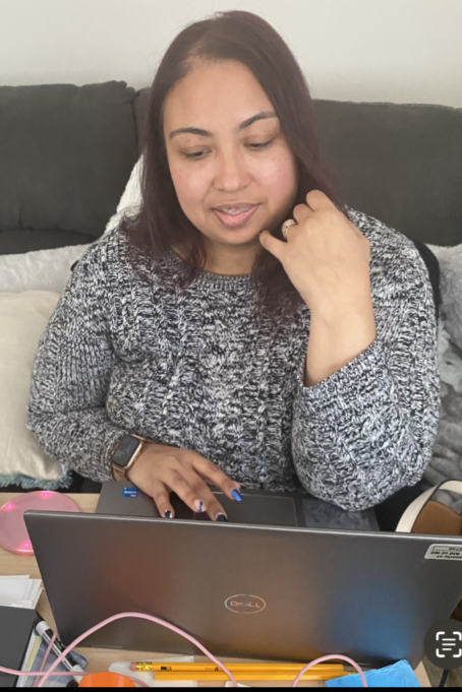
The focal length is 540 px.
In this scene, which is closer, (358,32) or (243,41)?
(243,41)

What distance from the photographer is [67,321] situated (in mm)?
966

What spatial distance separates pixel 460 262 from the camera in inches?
49.3

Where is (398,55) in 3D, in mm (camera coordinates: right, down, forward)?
(445, -774, 1442)

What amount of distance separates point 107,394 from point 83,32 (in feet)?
3.52

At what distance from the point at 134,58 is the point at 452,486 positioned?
4.65 ft

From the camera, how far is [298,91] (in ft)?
2.64

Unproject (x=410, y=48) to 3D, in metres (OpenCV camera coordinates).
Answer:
(0.47, -0.78, 1.43)

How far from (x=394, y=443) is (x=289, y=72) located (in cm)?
56

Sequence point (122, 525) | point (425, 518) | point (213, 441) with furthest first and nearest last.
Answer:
point (213, 441)
point (425, 518)
point (122, 525)

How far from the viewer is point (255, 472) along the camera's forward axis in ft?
3.08

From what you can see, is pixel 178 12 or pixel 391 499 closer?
pixel 391 499

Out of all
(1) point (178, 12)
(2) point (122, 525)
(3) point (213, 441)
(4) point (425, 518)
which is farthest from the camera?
(1) point (178, 12)

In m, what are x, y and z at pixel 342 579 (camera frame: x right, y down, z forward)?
(0.10, 0.21, 0.49)

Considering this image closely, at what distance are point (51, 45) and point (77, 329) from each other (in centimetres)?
105

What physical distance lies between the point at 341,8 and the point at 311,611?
137 centimetres

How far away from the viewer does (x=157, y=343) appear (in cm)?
96

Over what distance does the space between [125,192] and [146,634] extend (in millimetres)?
1147

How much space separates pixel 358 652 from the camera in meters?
0.57

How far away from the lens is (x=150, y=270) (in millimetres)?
958

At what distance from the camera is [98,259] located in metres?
0.96

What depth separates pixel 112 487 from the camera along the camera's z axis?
803 mm

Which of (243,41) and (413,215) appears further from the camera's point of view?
(413,215)
